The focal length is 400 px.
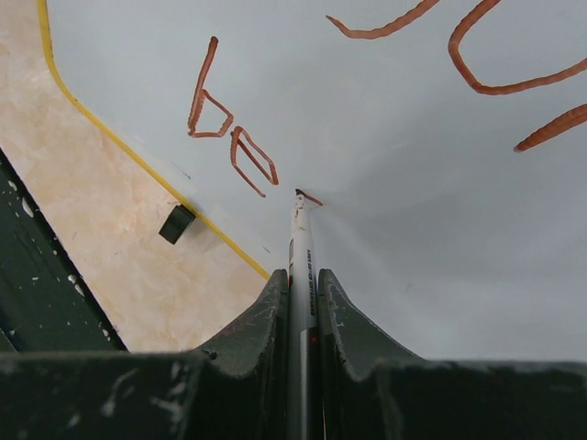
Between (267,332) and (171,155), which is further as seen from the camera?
(171,155)

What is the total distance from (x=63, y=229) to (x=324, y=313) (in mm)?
259

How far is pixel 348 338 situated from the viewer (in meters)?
0.083

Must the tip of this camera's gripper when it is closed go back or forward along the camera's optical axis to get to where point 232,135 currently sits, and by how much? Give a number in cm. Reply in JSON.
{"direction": "forward", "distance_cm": 4.4}

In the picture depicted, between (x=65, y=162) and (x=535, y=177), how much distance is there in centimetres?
29.0

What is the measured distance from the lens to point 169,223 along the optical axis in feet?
0.841

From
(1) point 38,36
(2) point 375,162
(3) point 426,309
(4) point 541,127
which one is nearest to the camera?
(4) point 541,127

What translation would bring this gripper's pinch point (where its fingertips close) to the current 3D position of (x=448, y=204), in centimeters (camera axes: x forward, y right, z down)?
(0.0, 5.4, -2.7)

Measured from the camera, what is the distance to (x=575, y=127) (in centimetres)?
10.8

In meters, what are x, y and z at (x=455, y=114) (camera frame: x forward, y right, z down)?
(0.126, 0.053, -0.034)

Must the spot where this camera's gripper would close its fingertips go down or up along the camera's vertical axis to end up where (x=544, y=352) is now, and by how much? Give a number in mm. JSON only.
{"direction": "down", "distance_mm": 37}

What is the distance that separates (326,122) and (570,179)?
0.286ft

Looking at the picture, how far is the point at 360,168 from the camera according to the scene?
0.162 meters

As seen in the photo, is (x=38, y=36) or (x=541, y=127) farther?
(x=38, y=36)

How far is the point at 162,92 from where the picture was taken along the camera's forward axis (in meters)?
0.202

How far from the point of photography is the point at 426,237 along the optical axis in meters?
0.165

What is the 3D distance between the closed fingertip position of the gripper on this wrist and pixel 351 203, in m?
0.046

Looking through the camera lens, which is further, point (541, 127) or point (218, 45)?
point (218, 45)

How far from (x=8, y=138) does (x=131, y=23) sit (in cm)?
16.6

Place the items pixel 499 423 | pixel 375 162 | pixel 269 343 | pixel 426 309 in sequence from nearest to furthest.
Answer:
pixel 499 423, pixel 269 343, pixel 375 162, pixel 426 309

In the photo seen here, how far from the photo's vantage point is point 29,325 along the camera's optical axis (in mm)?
298

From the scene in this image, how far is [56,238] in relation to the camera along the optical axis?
29.3 centimetres

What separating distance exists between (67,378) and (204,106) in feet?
0.568

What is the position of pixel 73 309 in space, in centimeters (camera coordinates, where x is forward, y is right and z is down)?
(29.7, -16.0, 6.5)

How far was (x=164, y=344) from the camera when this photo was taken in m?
0.299

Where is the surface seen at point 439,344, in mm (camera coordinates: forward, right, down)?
(205, 78, 66)

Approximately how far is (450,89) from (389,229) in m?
0.070
